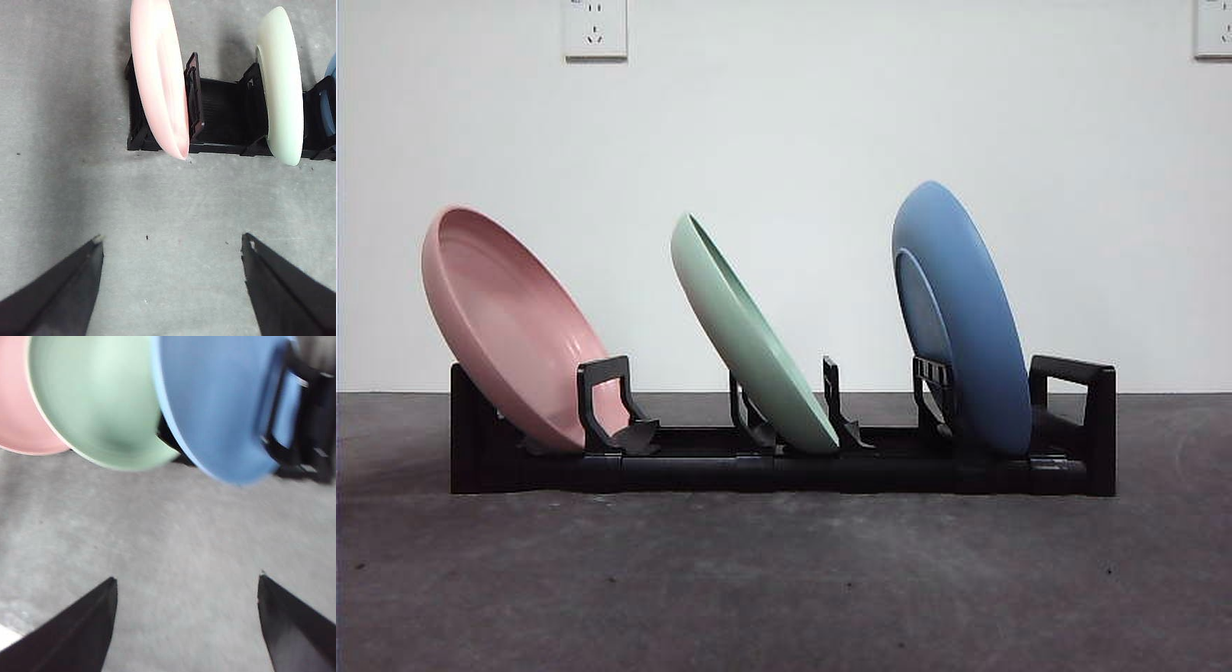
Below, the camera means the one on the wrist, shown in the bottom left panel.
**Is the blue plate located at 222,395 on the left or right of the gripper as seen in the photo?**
Right.

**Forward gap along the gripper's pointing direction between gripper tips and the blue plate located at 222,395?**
23.1cm.

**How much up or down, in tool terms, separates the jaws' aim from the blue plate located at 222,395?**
5.2cm up.

